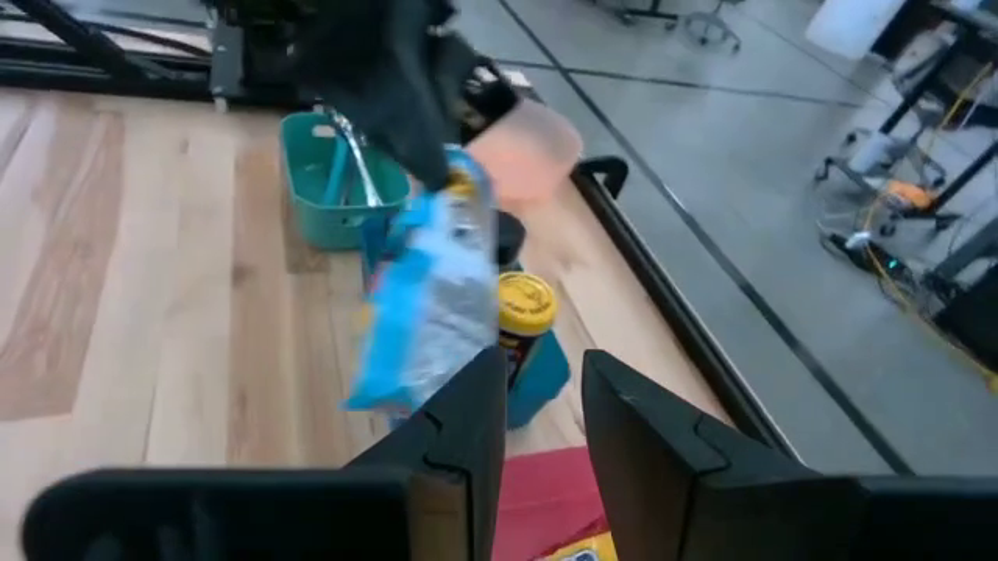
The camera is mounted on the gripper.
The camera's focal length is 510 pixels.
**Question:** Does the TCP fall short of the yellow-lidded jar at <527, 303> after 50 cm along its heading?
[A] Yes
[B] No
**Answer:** B

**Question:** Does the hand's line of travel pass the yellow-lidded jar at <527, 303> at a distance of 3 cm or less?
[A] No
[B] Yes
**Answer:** A

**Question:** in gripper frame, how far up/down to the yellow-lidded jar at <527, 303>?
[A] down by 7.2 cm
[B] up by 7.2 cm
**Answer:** A

